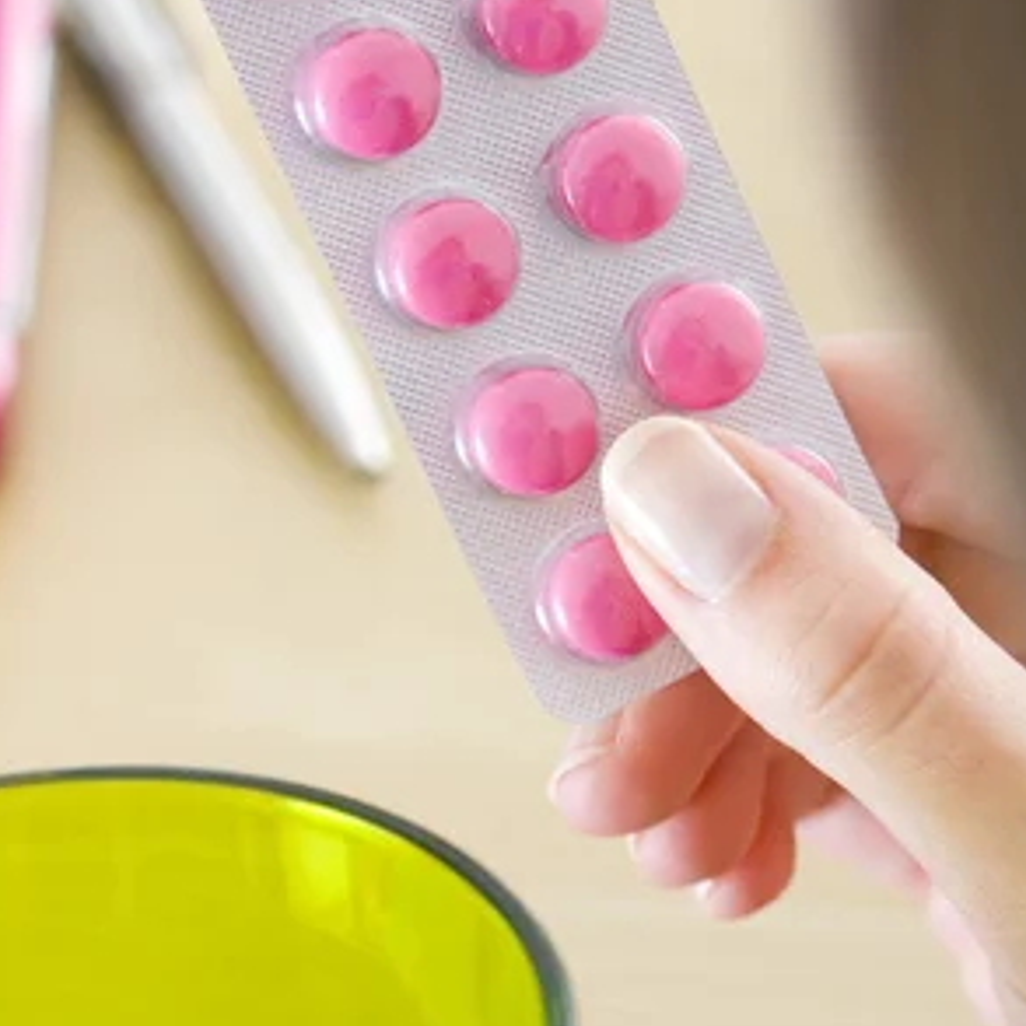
Distance (the surface at [383, 194], the pink pill at pixel [369, 92]) = 0.9cm
estimated depth of the pink pill at pixel [369, 92] = 29.3cm
estimated depth of the surface at [372, 131] = 29.5cm
sensor-to-surface at [590, 586] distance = 30.6cm
lens-to-surface at [383, 194] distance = 29.9cm
